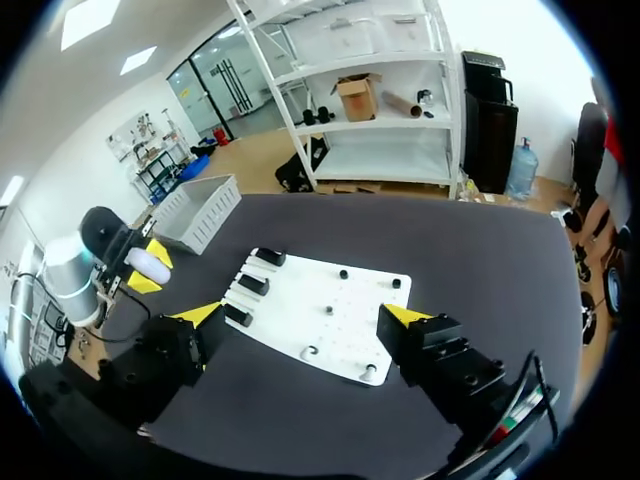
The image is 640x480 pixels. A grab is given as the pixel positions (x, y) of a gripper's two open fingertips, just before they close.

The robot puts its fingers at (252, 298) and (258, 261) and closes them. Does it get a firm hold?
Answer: No

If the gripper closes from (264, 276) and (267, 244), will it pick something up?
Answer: Yes

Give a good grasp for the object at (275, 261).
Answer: [[268, 269], [279, 250]]

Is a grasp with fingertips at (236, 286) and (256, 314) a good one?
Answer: No

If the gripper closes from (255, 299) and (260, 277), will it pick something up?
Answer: Yes

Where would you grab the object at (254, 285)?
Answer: [[252, 298], [263, 277]]

